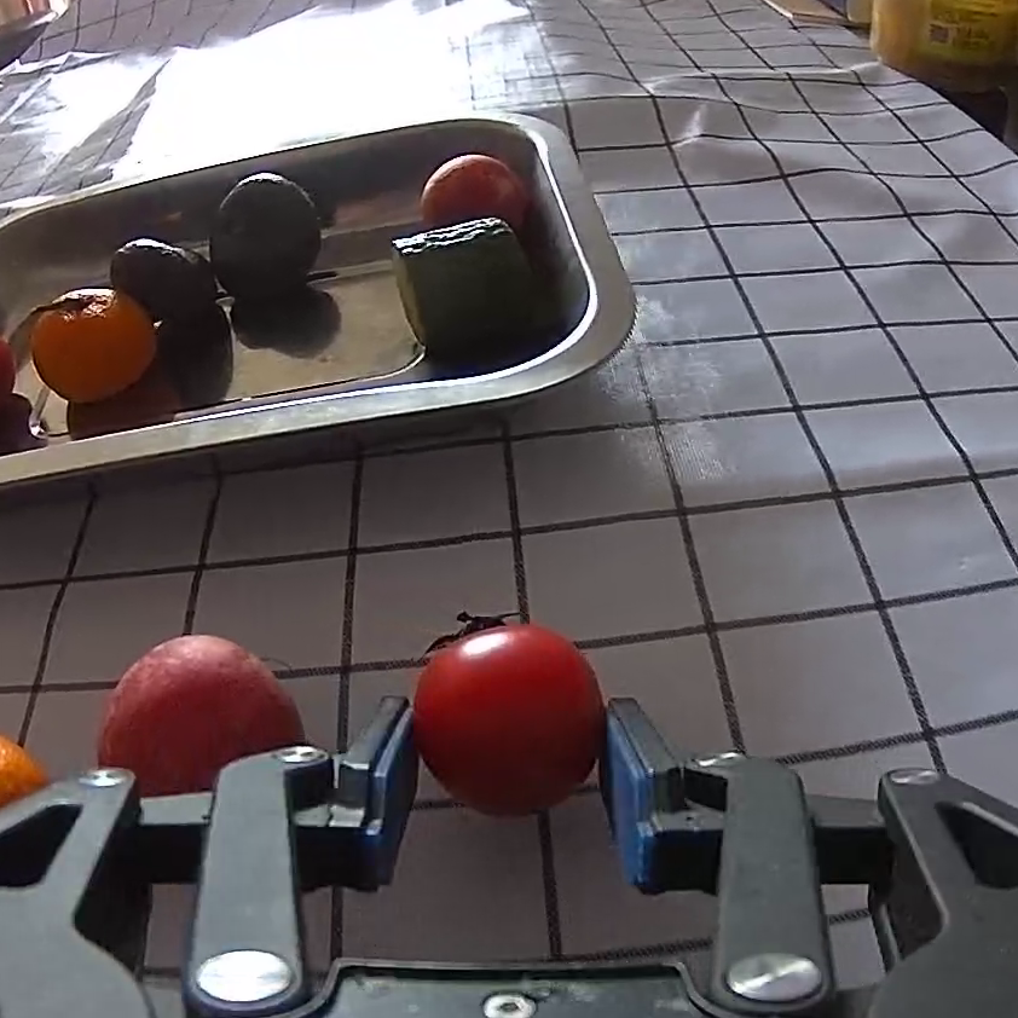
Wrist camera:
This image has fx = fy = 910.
- Which way would a fan aimed from the round red tomato at pixel 507,716 at the checked worktop at pixel 915,492 push the air, right or left as seen by the camera?
- right
- To make space for a caption beside the checked worktop at pixel 915,492, away from the round red tomato at pixel 507,716, should the image be padded on the right or left edge?
- right
- Towing the checked worktop at pixel 915,492 and the round red tomato at pixel 507,716 away from the lens together, is the checked worktop at pixel 915,492 the trailing one?
- no
- With scissors working up from the picture's bottom, which of the round red tomato at pixel 507,716 or the checked worktop at pixel 915,492 do they reach first?
- the round red tomato
